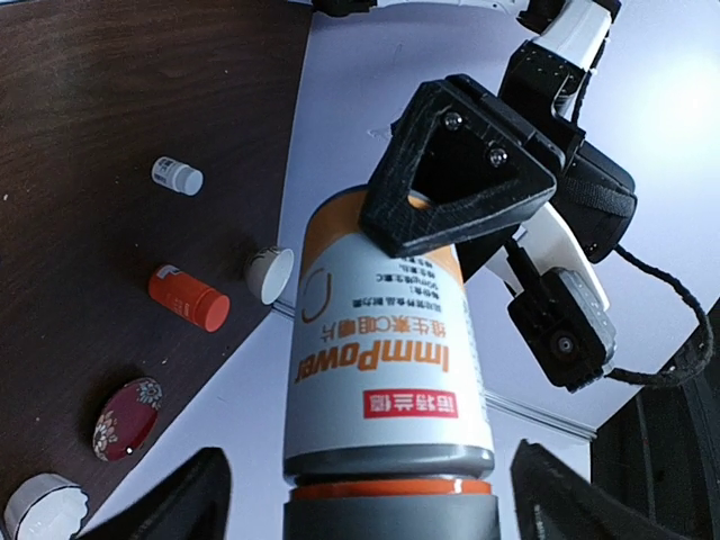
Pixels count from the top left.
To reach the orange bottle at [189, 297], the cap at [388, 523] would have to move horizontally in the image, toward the left.
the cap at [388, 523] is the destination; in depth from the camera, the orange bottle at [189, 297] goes closer
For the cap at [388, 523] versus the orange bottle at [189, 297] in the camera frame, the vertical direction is down.
